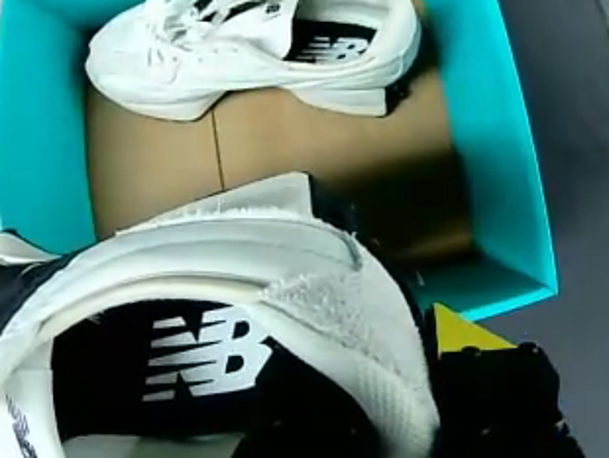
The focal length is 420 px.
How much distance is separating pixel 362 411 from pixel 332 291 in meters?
0.025

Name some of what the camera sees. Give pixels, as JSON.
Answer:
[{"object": "shoe", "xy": [148, 380]}]

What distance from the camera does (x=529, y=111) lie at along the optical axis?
33.6 centimetres

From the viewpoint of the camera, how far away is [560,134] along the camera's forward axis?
1.100 ft

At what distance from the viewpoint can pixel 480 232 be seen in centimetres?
32.7

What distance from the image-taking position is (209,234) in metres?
0.087

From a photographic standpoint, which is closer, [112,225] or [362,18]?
[362,18]

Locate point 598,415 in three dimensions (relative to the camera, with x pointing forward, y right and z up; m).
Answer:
(0.358, 0.316, -0.240)

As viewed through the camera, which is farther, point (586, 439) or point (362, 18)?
point (586, 439)

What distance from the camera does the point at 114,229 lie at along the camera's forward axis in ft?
1.240

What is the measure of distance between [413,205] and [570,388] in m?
0.273

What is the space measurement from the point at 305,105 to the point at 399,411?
31.1 centimetres

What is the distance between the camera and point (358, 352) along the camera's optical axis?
0.240 ft

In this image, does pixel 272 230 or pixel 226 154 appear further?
pixel 226 154

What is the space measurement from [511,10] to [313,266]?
1.263 ft

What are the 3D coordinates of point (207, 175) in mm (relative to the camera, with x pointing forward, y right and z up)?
(363, -88, 44)

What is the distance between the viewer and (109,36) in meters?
0.298

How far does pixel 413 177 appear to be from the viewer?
34.7 cm
